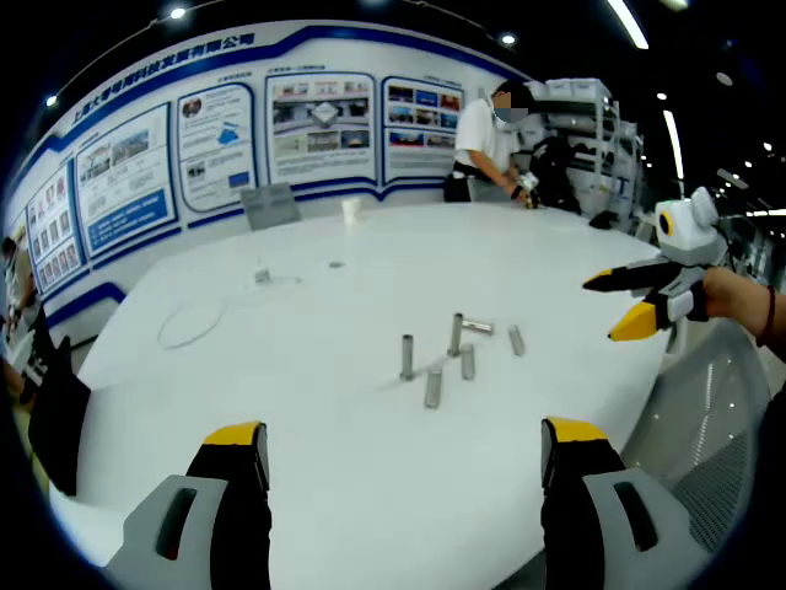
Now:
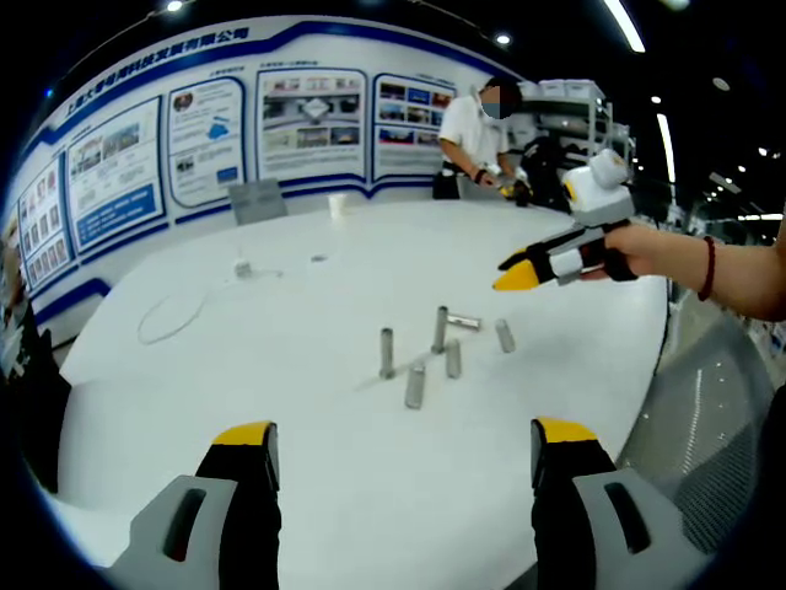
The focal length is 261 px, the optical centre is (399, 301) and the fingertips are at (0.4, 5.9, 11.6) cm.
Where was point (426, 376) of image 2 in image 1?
[443, 378]
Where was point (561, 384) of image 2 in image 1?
[569, 385]
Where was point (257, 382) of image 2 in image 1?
[280, 386]
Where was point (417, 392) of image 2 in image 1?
[434, 393]
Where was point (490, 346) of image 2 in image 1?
[502, 349]
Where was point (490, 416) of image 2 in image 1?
[502, 415]
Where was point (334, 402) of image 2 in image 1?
[357, 404]
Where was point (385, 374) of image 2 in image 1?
[405, 376]
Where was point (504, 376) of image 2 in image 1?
[515, 378]
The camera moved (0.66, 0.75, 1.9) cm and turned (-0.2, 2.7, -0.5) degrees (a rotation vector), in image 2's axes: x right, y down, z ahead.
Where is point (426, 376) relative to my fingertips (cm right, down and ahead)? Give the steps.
In image 1: (443, 378)
Lens distortion: small
Without the rotation = (443, 378) rotated by (0.2, -2.7, 0.5) degrees = (430, 377)
Parallax in x = 430 - 426 = 4 px, too small to triangulate
Estimated depth ~ 26.7 cm
Right of the camera ~ 2.9 cm
Down from the camera ~ 8.0 cm
From the fingertips = (right, down, depth) - fingertips = (2.9, 8.0, 26.7) - (0.4, 5.9, 11.6) = (2.5, 2.1, 15.1) cm
Between the fingers? no
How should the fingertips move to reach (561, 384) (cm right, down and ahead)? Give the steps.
In image 1: (569, 385)
Lens distortion: too large to triangulate
Estimated depth ~ 24.6 cm
Right of the camera ~ 18.6 cm
Down from the camera ~ 9.5 cm
From the fingertips = (right, down, depth) - fingertips = (18.6, 9.5, 24.6) - (0.4, 5.9, 11.6) = (18.2, 3.6, 13.0) cm
Between the fingers? no
